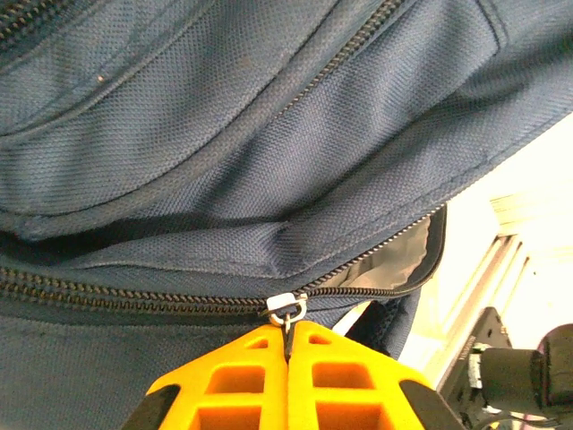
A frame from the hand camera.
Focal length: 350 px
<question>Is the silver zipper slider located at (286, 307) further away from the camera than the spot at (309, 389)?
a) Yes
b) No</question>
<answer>a</answer>
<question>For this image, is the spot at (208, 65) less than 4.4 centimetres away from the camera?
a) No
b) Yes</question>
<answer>a</answer>
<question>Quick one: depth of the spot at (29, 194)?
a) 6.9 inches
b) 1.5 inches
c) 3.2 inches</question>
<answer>c</answer>
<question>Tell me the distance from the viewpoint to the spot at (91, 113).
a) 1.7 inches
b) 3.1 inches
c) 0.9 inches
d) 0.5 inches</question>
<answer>b</answer>
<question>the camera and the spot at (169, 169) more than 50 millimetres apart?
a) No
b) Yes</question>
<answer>b</answer>
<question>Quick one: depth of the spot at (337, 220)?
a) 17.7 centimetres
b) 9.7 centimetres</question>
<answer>b</answer>
